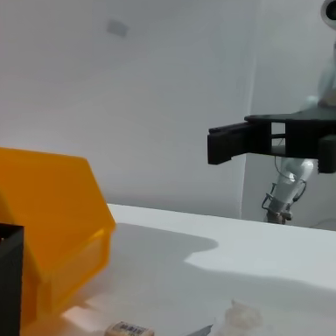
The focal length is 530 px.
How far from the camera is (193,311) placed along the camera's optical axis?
47.2 centimetres

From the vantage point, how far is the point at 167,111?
801mm

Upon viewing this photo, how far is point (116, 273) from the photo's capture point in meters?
0.541

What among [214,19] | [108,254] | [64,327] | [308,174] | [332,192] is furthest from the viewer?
[332,192]

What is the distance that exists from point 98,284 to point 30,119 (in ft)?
1.294

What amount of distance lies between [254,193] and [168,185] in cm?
195.6

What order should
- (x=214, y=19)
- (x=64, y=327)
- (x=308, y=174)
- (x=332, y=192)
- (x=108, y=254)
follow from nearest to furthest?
(x=64, y=327), (x=108, y=254), (x=214, y=19), (x=308, y=174), (x=332, y=192)

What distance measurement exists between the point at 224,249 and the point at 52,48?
398 mm

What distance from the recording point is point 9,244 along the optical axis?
29.7 cm

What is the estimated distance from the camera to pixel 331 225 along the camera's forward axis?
2.708 metres

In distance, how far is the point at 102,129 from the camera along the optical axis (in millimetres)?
816

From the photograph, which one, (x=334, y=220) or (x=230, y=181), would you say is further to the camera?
(x=334, y=220)

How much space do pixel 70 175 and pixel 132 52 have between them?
0.350 metres

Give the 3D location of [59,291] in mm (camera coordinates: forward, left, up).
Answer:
(389, 80, -91)

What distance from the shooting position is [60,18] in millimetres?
786

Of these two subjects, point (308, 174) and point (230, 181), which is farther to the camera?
point (308, 174)

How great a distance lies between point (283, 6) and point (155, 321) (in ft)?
7.938

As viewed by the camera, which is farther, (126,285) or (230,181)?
(230,181)

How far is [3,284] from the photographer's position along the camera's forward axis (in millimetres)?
296

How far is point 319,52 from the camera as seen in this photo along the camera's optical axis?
2653 millimetres

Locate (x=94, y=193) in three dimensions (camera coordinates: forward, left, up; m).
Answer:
(0.486, 0.067, -0.024)

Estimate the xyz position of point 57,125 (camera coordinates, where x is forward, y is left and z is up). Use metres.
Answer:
(0.821, 0.173, 0.067)

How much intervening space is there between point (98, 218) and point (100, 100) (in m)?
0.356
